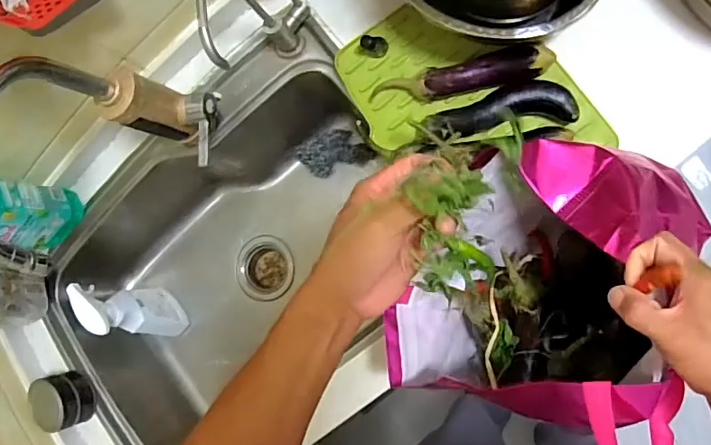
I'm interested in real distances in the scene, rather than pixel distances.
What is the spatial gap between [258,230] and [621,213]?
682 mm

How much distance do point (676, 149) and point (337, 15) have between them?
469 millimetres

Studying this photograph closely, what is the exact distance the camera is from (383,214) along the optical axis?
40.7cm

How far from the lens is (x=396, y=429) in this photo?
1.455 m

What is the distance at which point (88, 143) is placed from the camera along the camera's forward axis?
75.5cm

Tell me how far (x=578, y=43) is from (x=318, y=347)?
0.495 m

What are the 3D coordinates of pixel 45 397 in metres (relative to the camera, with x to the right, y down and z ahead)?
(-0.470, 0.241, 0.701)

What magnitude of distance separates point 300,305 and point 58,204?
51.8cm

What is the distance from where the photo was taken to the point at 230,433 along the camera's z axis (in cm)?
38.9

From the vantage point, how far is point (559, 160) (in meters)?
0.460

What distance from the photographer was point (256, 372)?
41.3 centimetres

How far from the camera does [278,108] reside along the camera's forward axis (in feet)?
2.825

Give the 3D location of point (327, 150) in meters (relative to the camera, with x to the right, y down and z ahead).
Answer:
(-0.047, -0.116, 0.898)

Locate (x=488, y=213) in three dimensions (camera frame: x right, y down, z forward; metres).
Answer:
(0.138, -0.010, 0.569)

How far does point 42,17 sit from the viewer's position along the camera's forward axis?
0.487 metres

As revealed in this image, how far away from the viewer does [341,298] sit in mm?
411
